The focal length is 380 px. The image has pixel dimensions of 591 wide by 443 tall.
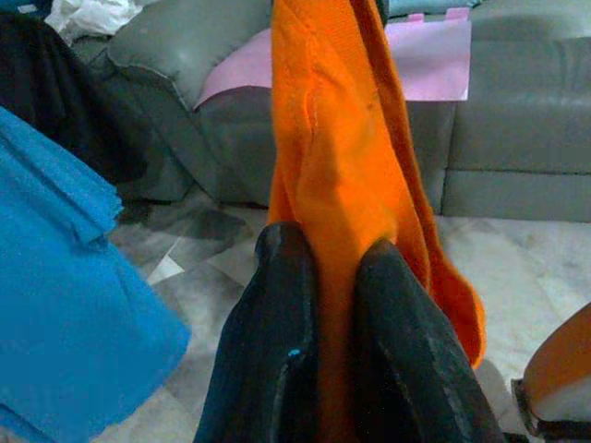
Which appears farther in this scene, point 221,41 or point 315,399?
point 221,41

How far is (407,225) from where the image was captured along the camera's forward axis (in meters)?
0.115

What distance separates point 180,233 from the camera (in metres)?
1.236

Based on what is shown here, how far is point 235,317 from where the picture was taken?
65mm

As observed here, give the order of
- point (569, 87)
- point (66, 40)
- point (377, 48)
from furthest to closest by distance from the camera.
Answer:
point (66, 40) > point (569, 87) > point (377, 48)

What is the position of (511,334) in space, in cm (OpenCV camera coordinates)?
(45.9, 24.4, 79.3)

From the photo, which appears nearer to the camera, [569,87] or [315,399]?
[315,399]

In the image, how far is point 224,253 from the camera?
1128mm

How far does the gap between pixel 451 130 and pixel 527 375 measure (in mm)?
499

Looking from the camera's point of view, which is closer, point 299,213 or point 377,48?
point 299,213

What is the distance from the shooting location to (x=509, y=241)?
3.098 feet

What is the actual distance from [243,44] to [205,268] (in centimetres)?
63.8

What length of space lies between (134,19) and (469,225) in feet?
3.302

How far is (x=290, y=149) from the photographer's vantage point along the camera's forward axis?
9.6cm

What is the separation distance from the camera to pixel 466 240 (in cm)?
97.4

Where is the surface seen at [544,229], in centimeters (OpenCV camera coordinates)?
(63.2, 2.2, 94.4)

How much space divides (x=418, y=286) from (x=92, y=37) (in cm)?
111.1

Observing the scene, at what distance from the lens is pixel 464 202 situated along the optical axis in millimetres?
925

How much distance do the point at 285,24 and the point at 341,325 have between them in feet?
0.259

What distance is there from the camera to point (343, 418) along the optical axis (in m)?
0.067

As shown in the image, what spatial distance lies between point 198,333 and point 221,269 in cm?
19.8

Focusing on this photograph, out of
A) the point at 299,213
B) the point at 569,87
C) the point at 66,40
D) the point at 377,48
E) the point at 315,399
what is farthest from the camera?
the point at 66,40

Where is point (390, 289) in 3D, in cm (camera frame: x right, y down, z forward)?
(1.6, 1.2, 6.6)
